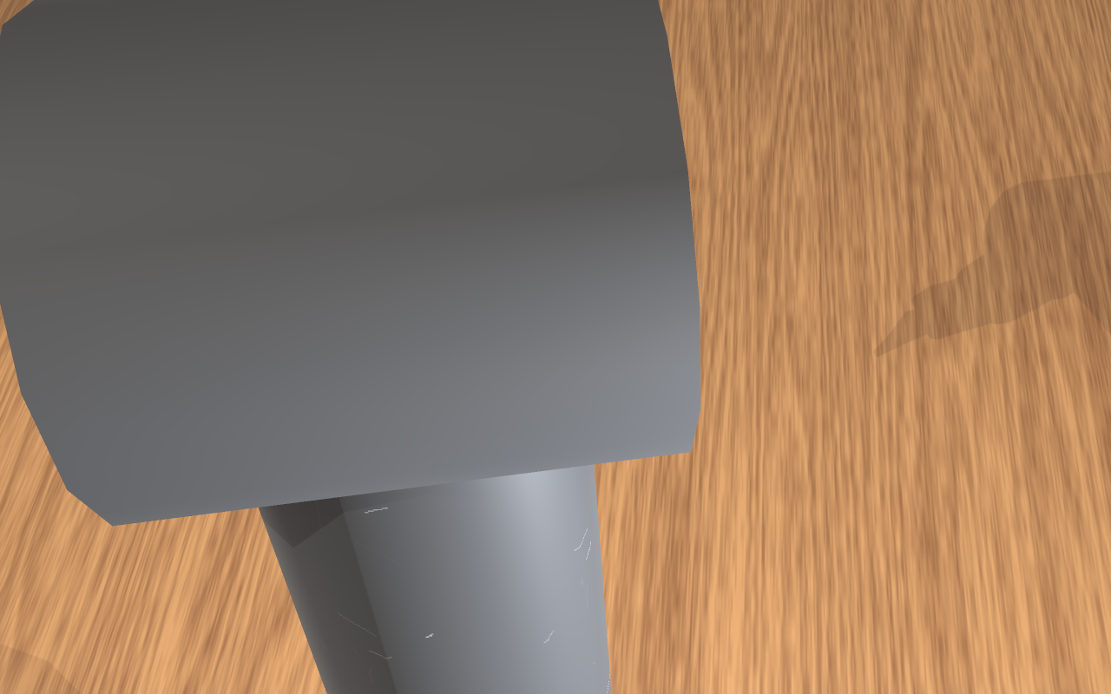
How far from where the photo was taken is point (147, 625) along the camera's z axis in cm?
144.2

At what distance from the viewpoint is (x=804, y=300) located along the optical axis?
1.672 meters

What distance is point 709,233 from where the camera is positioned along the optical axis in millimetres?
1751

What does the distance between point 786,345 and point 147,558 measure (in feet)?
2.696

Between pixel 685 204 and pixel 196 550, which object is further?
pixel 196 550

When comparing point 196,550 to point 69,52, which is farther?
point 196,550

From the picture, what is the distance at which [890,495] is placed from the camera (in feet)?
4.893

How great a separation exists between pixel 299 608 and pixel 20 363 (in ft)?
0.414

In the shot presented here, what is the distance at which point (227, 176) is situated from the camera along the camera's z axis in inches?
8.14

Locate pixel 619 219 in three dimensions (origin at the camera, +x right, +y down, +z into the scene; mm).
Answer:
(10, -21, 209)

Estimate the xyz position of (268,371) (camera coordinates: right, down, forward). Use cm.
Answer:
(-4.8, 0.4, 21.3)

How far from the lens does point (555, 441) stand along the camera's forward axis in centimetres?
23.4

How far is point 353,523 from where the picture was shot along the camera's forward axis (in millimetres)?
261

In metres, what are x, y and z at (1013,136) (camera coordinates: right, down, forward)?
(0.655, -0.301, 1.831)

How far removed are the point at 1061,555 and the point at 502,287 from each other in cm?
137.4

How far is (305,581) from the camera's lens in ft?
0.947

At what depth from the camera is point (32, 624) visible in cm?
145.1

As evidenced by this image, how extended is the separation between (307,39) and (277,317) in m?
0.048

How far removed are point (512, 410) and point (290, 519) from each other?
0.073 m

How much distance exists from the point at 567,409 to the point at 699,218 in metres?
1.568

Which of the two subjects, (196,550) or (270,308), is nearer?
(270,308)
